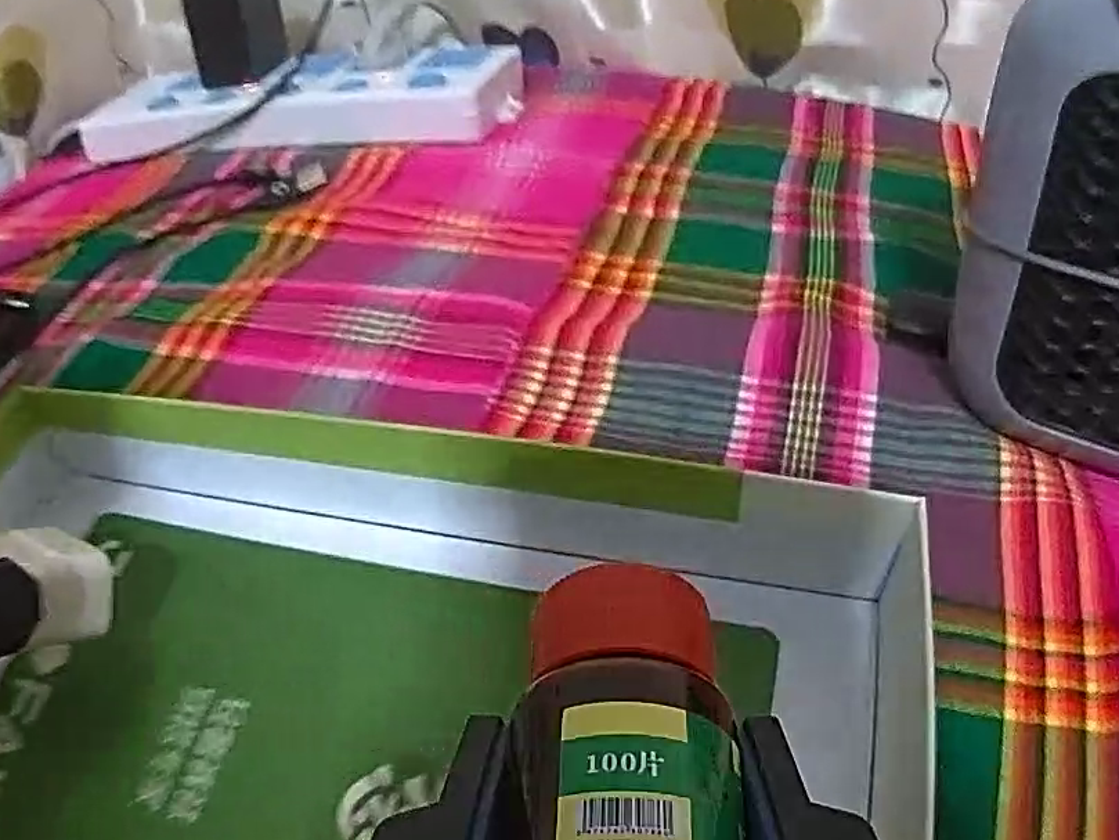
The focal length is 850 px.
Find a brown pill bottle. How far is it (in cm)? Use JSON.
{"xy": [623, 833], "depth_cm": 8.8}
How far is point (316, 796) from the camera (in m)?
0.159
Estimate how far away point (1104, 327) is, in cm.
18.0
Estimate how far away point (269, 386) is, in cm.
24.4
